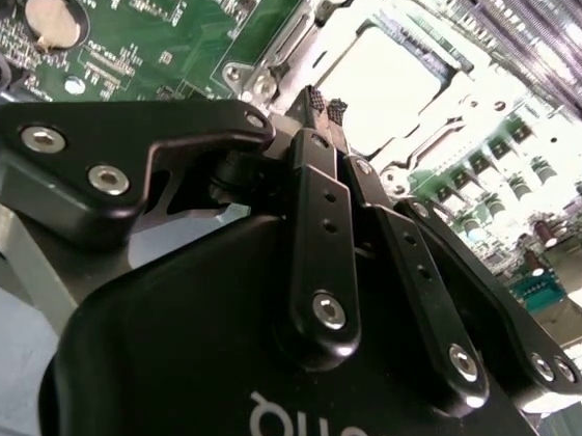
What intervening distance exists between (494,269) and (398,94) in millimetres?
127

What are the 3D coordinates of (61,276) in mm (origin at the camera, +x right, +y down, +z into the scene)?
(-38, 10, 68)

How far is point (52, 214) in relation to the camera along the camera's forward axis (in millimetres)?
70

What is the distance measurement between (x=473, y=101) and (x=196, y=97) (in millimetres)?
113

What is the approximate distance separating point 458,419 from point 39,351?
117 millimetres

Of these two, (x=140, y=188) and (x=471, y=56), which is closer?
(x=140, y=188)

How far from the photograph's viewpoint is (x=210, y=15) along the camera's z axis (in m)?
0.15

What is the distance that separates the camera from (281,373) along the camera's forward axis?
0.07 meters

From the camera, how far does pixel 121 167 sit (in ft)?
0.25

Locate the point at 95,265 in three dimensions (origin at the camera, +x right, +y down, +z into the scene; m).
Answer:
(-0.035, 0.008, 0.073)

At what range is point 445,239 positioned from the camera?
0.12 m

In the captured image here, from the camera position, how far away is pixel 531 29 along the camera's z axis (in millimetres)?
146

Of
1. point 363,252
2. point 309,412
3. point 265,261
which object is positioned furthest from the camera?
point 363,252

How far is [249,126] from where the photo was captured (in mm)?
113

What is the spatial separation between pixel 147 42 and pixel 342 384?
147 millimetres

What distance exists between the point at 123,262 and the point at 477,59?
14.6cm

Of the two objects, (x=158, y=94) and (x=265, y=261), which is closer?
(x=265, y=261)

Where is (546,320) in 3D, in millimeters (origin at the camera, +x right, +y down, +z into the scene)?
(140, 56, 228)

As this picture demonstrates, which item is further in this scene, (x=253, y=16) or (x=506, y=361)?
(x=253, y=16)

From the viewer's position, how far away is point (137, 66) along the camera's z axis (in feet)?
0.54

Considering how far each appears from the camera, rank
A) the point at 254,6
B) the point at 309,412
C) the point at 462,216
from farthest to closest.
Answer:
the point at 462,216
the point at 254,6
the point at 309,412

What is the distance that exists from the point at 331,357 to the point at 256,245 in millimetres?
29

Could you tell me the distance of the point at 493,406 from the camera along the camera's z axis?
8.4 cm
